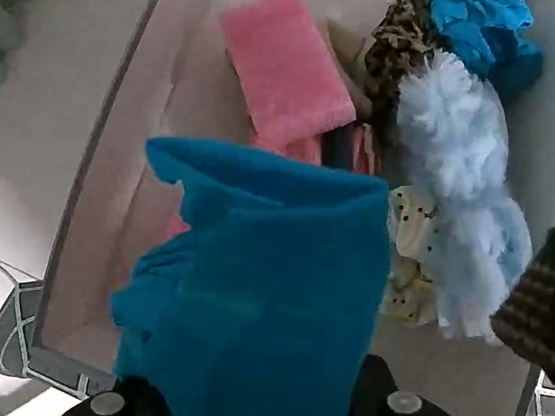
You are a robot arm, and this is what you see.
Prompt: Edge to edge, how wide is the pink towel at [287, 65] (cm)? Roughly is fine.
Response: About 4 cm

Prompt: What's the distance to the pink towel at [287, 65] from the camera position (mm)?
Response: About 192 mm

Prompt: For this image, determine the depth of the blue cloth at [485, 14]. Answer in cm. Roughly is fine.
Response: About 19 cm

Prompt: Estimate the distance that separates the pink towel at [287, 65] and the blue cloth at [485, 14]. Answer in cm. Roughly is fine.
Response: About 11 cm

